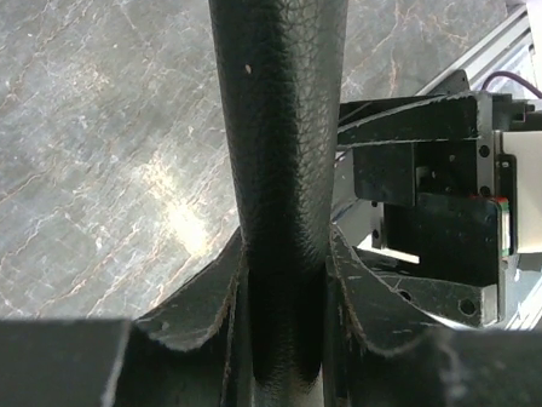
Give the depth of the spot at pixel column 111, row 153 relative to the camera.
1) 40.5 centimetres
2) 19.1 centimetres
1) 40.5 centimetres

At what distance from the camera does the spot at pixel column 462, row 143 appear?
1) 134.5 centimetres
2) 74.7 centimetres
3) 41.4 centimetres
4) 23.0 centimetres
4) 23.0 centimetres

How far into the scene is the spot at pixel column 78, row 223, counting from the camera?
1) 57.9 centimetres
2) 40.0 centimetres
2) 40.0 centimetres

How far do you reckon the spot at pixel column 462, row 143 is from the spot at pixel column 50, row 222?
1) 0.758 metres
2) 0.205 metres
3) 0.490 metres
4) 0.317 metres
4) 0.317 metres

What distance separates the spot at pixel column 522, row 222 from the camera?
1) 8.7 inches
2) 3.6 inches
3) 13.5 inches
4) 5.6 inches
1) 8.7 inches

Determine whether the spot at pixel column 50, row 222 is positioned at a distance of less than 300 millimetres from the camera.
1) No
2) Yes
1) No

